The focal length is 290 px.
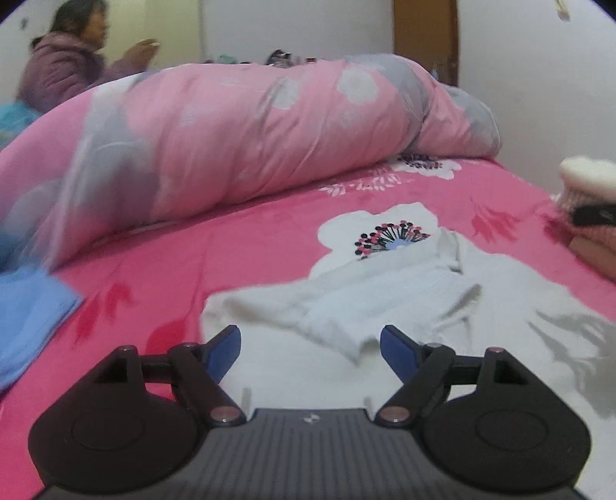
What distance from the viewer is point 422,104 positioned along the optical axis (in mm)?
564

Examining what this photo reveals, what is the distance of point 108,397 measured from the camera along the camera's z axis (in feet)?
0.186

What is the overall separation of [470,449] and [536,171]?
65.47 inches

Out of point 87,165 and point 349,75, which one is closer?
point 87,165

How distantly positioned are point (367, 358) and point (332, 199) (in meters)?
0.287

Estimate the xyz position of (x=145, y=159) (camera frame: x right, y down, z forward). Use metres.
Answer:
(-0.235, -0.150, 0.342)

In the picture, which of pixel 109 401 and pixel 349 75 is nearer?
pixel 109 401

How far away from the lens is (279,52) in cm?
172.9

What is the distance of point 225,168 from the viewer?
40.8 cm

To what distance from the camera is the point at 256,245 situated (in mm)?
344

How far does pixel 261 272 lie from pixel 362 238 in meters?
0.131

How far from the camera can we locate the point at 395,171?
0.528m

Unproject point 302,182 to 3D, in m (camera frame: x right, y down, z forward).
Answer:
(-0.013, -0.138, 0.468)

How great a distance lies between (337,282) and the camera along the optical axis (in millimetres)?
273

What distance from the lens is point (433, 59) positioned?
146.3cm

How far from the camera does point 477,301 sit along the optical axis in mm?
238

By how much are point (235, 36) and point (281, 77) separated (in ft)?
6.188

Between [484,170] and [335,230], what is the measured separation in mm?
499

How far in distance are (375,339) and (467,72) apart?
1883 mm

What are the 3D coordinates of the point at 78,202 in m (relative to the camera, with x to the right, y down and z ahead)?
(-0.340, -0.091, 0.312)

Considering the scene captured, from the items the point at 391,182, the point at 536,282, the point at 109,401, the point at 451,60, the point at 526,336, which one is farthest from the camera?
the point at 451,60

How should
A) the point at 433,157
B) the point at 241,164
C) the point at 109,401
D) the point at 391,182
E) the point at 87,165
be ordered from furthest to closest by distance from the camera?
the point at 433,157
the point at 391,182
the point at 241,164
the point at 87,165
the point at 109,401

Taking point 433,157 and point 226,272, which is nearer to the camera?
point 226,272
